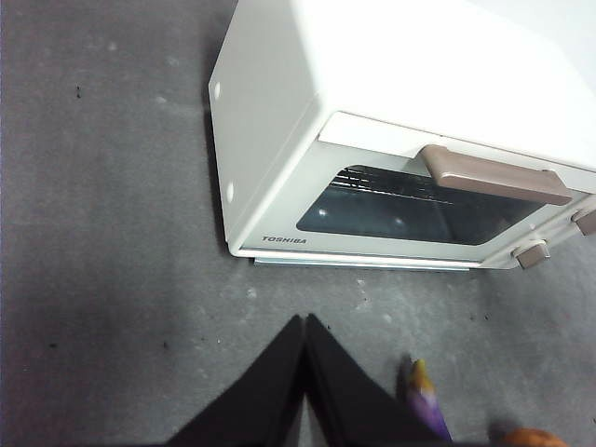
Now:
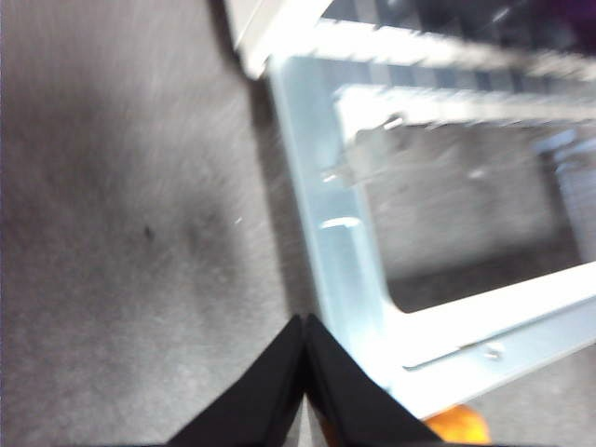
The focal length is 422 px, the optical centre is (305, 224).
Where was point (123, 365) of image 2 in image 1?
[141, 422]
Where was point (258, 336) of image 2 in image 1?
hidden
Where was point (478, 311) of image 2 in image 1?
hidden
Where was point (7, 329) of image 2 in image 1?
[82, 393]
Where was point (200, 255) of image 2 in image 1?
[193, 360]
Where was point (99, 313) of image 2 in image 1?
[132, 389]
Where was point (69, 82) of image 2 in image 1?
[134, 261]
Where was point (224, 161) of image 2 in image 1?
[214, 305]
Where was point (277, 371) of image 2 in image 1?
on the gripper
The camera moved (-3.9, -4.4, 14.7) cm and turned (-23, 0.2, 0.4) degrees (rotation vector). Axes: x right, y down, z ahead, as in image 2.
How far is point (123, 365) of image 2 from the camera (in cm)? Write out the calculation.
Same point in image 1: (141, 422)
Lens distortion: small
Without the rotation = (141, 422) rotated by (23, -0.2, -0.4) degrees = (156, 241)
Parallax in y = 241 - 365 = -124 px
Pixels from centre = 241 - 224 = 17 px
Depth = (focal length × move down - pixels from centre × move ahead) / parallax = (422 × (-4.4) - 17 × 14.7) / (-124) = (-1856.8 - 249.9) / (-124) = -2106.7 / (-124) = 17.0 cm
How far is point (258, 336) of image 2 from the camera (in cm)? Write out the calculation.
Same point in image 1: hidden, so can't triangulate
Estimated depth ≈ 19.8 cm
